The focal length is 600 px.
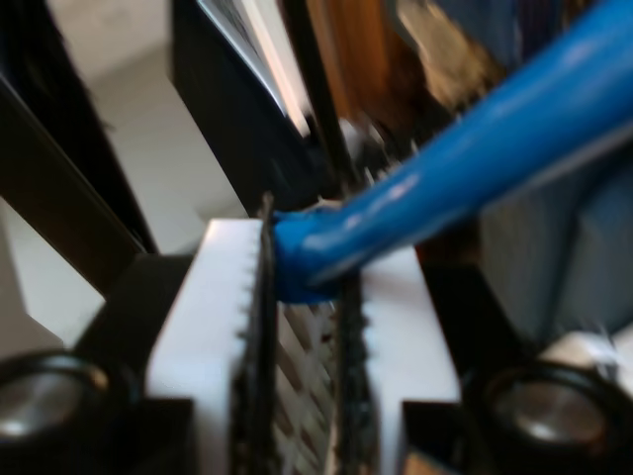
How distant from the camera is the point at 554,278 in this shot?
1.19m
